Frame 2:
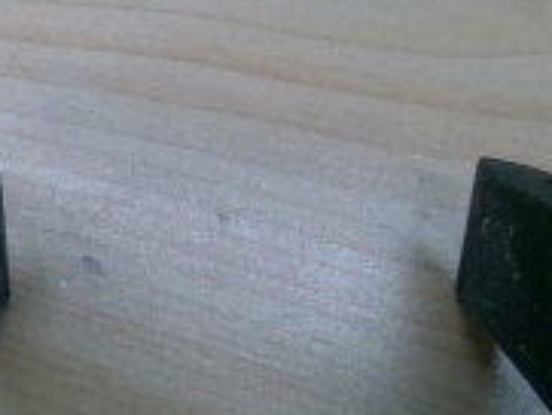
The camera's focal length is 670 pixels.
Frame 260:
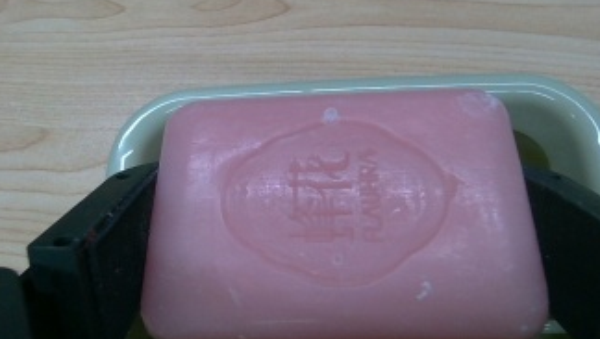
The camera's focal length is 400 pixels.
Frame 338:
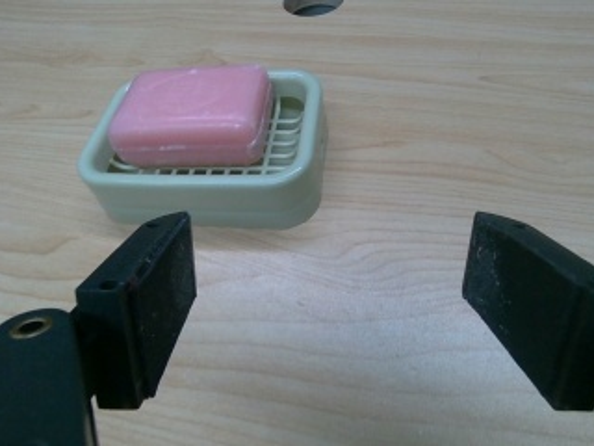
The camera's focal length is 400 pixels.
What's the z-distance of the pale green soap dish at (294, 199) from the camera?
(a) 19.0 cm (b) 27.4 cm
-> (a) 19.0 cm
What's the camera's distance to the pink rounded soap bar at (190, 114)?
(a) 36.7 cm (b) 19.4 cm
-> (b) 19.4 cm
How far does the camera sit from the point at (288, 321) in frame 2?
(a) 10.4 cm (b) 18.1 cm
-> (a) 10.4 cm
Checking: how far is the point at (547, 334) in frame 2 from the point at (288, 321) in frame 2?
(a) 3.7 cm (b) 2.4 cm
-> (a) 3.7 cm
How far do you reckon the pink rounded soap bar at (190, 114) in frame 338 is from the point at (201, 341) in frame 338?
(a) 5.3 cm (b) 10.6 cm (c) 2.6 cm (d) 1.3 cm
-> (b) 10.6 cm
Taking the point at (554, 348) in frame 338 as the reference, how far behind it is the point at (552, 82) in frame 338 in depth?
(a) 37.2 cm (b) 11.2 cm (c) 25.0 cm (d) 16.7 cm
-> (d) 16.7 cm
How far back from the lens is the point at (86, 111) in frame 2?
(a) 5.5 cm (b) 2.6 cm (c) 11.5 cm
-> (c) 11.5 cm
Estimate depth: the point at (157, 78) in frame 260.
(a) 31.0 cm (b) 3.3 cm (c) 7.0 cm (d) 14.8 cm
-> (d) 14.8 cm
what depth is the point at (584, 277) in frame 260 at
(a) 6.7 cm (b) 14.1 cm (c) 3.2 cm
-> (a) 6.7 cm
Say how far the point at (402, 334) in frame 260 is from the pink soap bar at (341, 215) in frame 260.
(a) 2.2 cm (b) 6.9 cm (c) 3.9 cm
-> (a) 2.2 cm
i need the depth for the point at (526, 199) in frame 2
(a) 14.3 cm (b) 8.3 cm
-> (b) 8.3 cm
